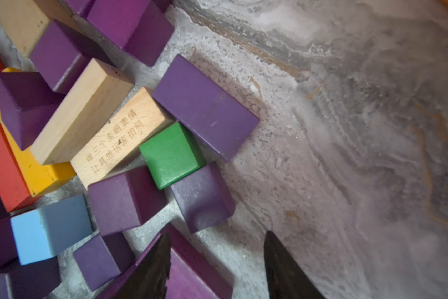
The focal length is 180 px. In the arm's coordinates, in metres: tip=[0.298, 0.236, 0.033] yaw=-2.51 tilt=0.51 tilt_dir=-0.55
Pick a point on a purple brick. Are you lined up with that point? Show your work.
Purple brick: pixel (194, 276)
Spot straight below the gripper: (222, 223)
Offset right in the image ≈ -0.015 m
Offset up in the image ≈ -0.025 m
Image right, in the arm's axes = (cos(yaw), sin(yaw)) = (cos(-2.51), sin(-2.51)) = (-0.807, -0.590)
Image up, in the arm's axes = (-sin(yaw), cos(yaw)) = (0.590, -0.807)
Move = offset right * image right + offset up * image up = -0.015 * (-0.807, -0.590) + (-0.025) * (0.590, -0.807) = (-0.003, 0.029) m
Target = tip + move = (0.298, 0.236) + (-0.003, 0.029) = (0.295, 0.265) m
Length of the move = sqrt((-0.003)^2 + 0.029^2) = 0.029 m
Lined up (within 0.02 m)? 0.029 >= 0.02, so no
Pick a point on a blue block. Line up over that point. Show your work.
Blue block: pixel (49, 226)
Spot straight below the gripper: (222, 223)
Offset right in the image ≈ -0.109 m
Offset up in the image ≈ -0.001 m
Image right, in the arm's axes = (cos(yaw), sin(yaw)) = (cos(-2.51), sin(-2.51)) = (-0.807, -0.590)
Image up, in the arm's axes = (-sin(yaw), cos(yaw)) = (0.590, -0.807)
Move = offset right * image right + offset up * image up = -0.109 * (-0.807, -0.590) + (-0.001) * (0.590, -0.807) = (0.087, 0.065) m
Target = tip + move = (0.298, 0.236) + (0.087, 0.065) = (0.385, 0.301) m
Length of the move = sqrt(0.087^2 + 0.065^2) = 0.109 m
Already lined up (within 0.02 m)? 0.109 >= 0.02, so no
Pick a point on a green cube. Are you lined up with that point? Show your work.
Green cube: pixel (171, 154)
Spot straight below the gripper: (222, 223)
Offset right in the image ≈ -0.029 m
Offset up in the image ≈ 0.043 m
Image right, in the arm's axes = (cos(yaw), sin(yaw)) = (cos(-2.51), sin(-2.51)) = (-0.807, -0.590)
Image up, in the arm's axes = (-sin(yaw), cos(yaw)) = (0.590, -0.807)
Move = offset right * image right + offset up * image up = -0.029 * (-0.807, -0.590) + 0.043 * (0.590, -0.807) = (0.049, -0.018) m
Target = tip + move = (0.298, 0.236) + (0.049, -0.018) = (0.347, 0.218) m
Length of the move = sqrt(0.049^2 + (-0.018)^2) = 0.052 m
Lined up (within 0.02 m)? 0.052 >= 0.02, so no
